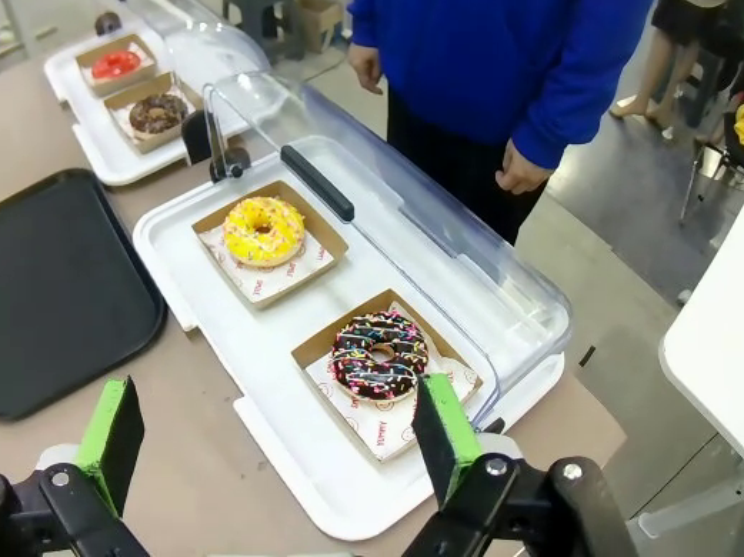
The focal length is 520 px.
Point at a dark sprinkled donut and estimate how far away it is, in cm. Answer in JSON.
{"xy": [384, 332], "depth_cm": 49.0}
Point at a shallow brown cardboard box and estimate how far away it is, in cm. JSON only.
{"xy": [276, 189], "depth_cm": 65.0}
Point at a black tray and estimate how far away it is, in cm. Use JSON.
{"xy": [54, 299], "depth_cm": 57.7}
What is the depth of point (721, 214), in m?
1.740
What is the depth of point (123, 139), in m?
0.771
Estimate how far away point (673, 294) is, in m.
1.514
